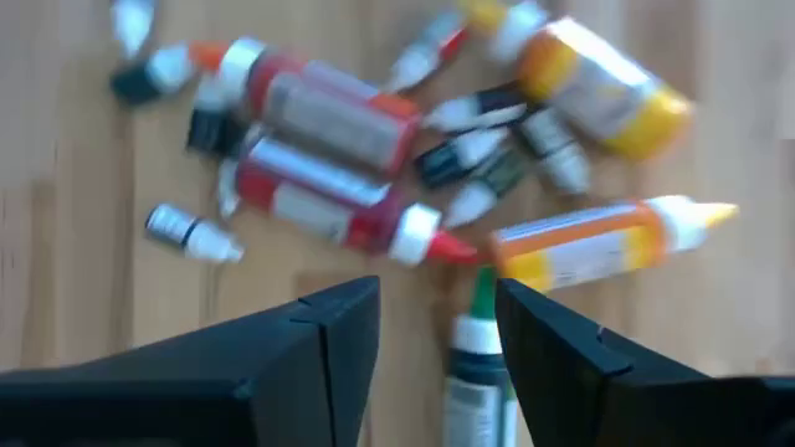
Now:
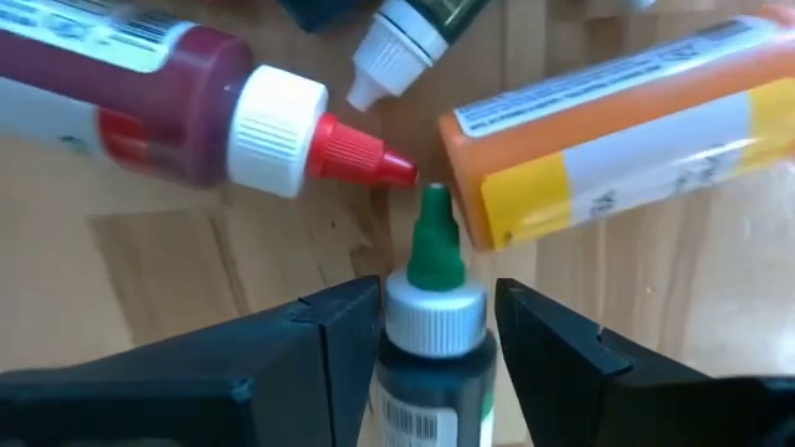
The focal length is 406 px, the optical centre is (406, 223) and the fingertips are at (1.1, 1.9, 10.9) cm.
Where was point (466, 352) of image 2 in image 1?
[497, 351]
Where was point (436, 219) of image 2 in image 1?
[484, 281]
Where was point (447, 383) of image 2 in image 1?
[489, 370]
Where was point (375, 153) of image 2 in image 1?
[457, 246]
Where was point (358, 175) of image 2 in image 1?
[448, 258]
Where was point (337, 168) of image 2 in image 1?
[441, 253]
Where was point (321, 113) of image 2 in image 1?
[438, 227]
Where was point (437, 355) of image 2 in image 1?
[483, 353]
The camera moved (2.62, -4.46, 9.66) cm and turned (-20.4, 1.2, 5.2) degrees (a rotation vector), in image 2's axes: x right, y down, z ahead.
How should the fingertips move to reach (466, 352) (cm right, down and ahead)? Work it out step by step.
Match in image 1: (497, 351)
Lens distortion: small
With the camera's turn undone = (497, 351) rotated by (20.4, -1.2, -5.2) degrees = (489, 194)
Shift in y = 194 - 352 = -158 px
Pixels from centre = 194 - 223 = -29 px
Depth = (focal length * move down - pixels from centre * move ahead) / shift = (406 * (-4.46) - (-29) * 9.66) / (-158) = (-1810.76 - (-280.14)) / (-158) = -1530.62 / (-158) = 9.7 cm
Right of the camera = (x - centre x) * depth / focal length = (466 - 406) * 9.7 / 406 = 1.4 cm
Down from the camera = (y - centre y) * depth / focal length = (352 - 223) * 9.7 / 406 = 3.1 cm
Offset = (right, down, depth) - fingertips = (1.4, 3.1, 9.7) - (1.1, 1.9, 10.9) = (0.3, 1.2, -1.2) cm
Is that point where the fingertips would close? yes
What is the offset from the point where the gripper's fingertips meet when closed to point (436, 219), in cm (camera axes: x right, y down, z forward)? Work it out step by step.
Match in image 1: (484, 281)
Lens distortion: small
With the camera's turn undone = (484, 281) rotated by (20.4, -1.2, -5.2) degrees = (475, 128)
Shift in y = 128 - 219 = -91 px
Pixels from centre = 128 - 223 = -95 px
Depth = (focal length * move down - pixels from centre * move ahead) / shift = (406 * (-4.46) - (-95) * 9.66) / (-91) = (-1810.76 - (-917.7)) / (-91) = -893.06 / (-91) = 9.8 cm
Right of the camera = (x - centre x) * depth / focal length = (436 - 406) * 9.8 / 406 = 0.7 cm
Down from the camera = (y - centre y) * depth / focal length = (219 - 223) * 9.8 / 406 = -0.1 cm
Offset = (right, down, depth) - fingertips = (0.7, -0.1, 9.8) - (1.1, 1.9, 10.9) = (-0.4, -2.0, -1.1) cm
Is that point where the fingertips would close? no
